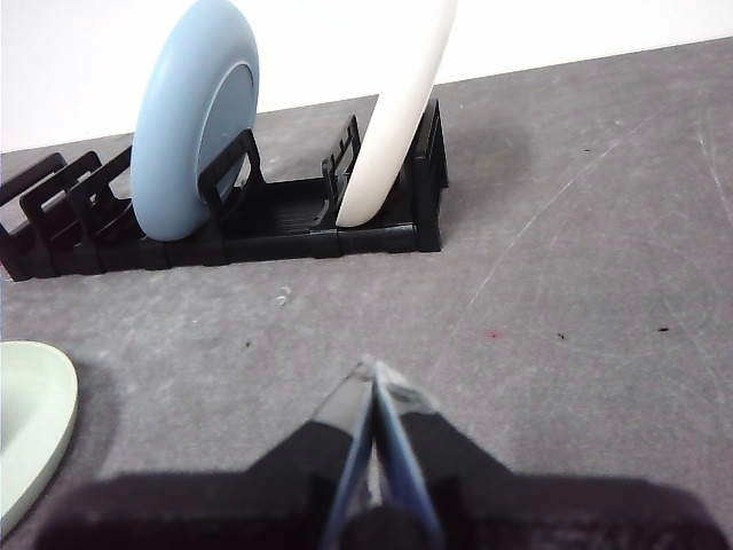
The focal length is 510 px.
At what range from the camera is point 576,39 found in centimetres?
67.9

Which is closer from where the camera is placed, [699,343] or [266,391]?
[699,343]

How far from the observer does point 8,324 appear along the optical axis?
0.42 metres

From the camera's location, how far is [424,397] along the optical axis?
0.28m

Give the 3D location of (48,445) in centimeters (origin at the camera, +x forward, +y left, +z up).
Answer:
(28.8, 18.2, -9.6)

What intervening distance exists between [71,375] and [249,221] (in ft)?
0.68

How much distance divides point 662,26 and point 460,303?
1.821ft

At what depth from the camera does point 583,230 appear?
374 millimetres

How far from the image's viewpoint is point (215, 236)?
430 millimetres

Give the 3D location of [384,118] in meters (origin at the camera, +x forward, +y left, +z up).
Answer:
(0.313, -0.005, 0.094)

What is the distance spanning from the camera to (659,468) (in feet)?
0.73

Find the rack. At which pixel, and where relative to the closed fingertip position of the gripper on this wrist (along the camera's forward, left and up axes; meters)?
(288,230), offset (0.285, 0.071, 0.060)

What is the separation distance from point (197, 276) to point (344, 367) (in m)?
0.18

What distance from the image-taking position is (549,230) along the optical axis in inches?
15.10

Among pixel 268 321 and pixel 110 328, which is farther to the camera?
pixel 110 328

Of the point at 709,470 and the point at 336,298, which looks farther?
the point at 336,298

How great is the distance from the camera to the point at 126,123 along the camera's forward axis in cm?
82.6

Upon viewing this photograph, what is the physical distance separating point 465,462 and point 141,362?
12.63 inches
